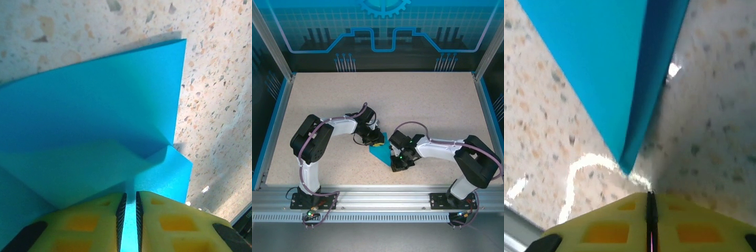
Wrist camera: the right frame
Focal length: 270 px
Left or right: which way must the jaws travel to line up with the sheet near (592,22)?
For the sheet near (592,22), it's left.
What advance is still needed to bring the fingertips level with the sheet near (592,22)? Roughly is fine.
About 1 cm along the axis.
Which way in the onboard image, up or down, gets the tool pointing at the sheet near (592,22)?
Up, as the camera sees it.
